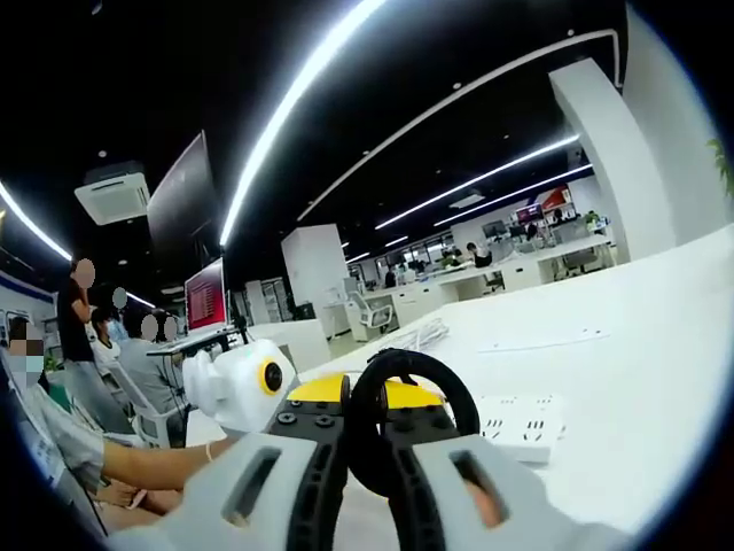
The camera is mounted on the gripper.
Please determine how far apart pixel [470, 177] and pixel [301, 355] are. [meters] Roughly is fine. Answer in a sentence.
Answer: The Euclidean distance from pixel [470, 177] to pixel [301, 355] measures 4.4 metres.
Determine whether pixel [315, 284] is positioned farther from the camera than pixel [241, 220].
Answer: Yes.
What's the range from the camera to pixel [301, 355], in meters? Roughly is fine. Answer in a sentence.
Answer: In camera coordinates, pixel [301, 355] has a depth of 2.0 metres.
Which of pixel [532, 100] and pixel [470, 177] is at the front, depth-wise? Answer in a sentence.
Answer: Between pixel [532, 100] and pixel [470, 177], the one that comes first in depth is pixel [532, 100].
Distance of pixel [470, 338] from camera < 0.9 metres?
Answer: Yes.
